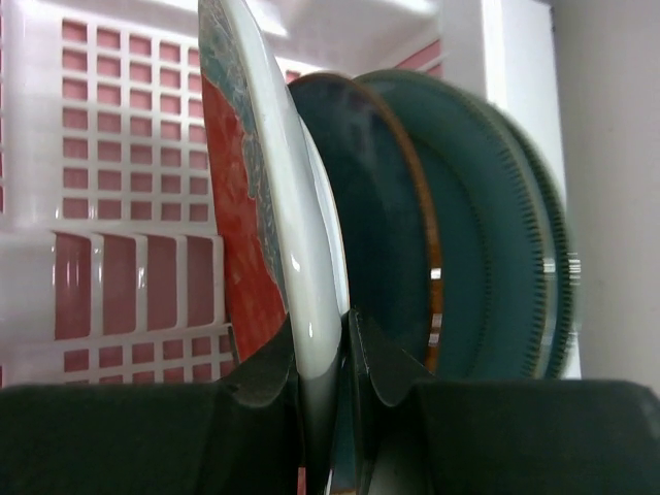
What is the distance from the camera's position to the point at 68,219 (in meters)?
0.263

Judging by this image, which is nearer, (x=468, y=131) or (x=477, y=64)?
(x=468, y=131)

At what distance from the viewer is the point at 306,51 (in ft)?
1.113

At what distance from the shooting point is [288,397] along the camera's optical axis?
69 mm

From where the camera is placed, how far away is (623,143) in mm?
562

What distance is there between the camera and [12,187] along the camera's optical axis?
0.240 metres

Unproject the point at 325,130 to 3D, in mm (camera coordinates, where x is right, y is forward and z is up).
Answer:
(-5, 183, 55)

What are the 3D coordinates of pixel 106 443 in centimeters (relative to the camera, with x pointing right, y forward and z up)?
(-1.8, 3.1, -1.5)

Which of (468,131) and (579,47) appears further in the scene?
(579,47)

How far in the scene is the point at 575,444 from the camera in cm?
3.1

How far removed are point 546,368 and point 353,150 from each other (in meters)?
0.113

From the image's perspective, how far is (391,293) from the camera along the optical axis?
0.150 m

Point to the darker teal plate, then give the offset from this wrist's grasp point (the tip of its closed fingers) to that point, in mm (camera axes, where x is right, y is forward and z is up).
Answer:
(371, 227), offset (16, 10, 31)

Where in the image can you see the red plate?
(242, 227)

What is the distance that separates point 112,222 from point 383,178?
0.211 meters

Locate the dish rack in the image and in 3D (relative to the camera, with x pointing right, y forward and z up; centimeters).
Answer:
[124, 186], at (-14.9, 28.1, 4.6)

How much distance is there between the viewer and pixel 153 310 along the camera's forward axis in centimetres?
24.7

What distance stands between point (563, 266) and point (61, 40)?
0.326 meters

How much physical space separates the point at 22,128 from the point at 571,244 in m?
0.310

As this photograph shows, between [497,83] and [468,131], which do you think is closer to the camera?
[468,131]
